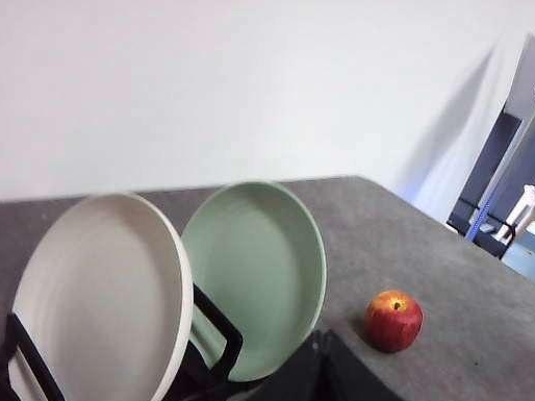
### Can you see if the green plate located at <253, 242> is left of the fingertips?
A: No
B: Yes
B

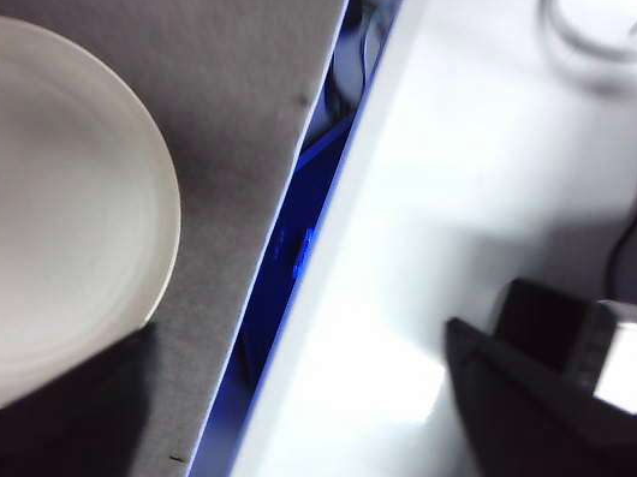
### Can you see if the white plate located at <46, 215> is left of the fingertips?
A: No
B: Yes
B

